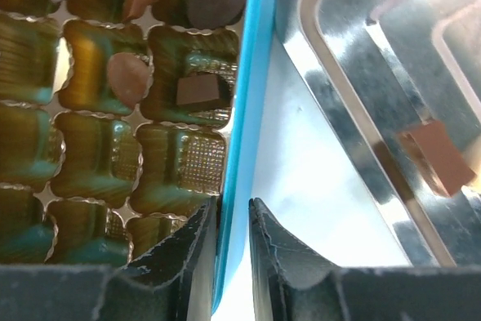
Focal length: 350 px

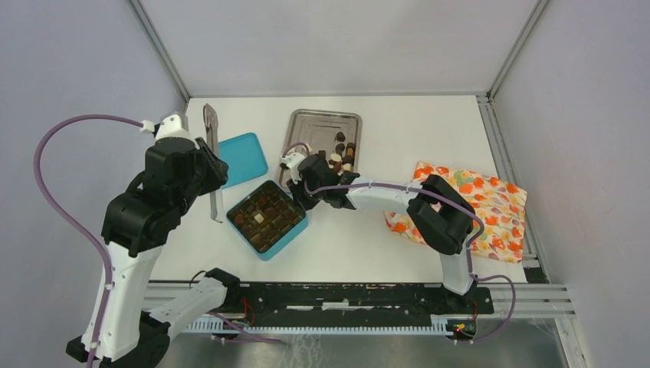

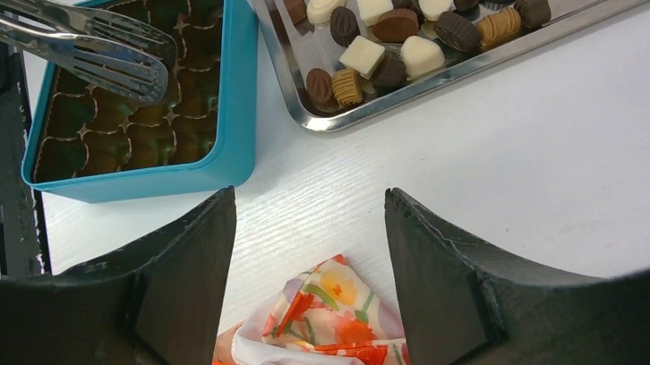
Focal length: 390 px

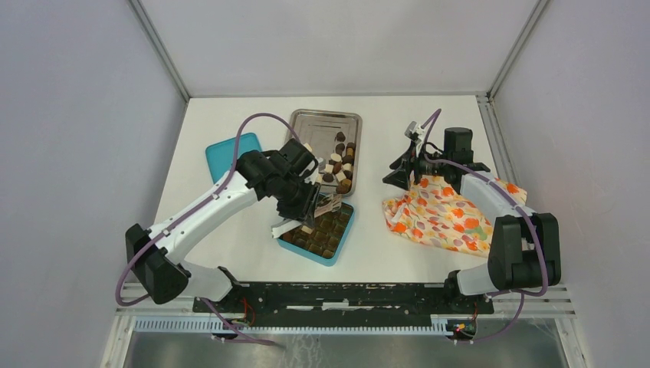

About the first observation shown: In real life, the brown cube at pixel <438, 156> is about 3.6 centimeters long.
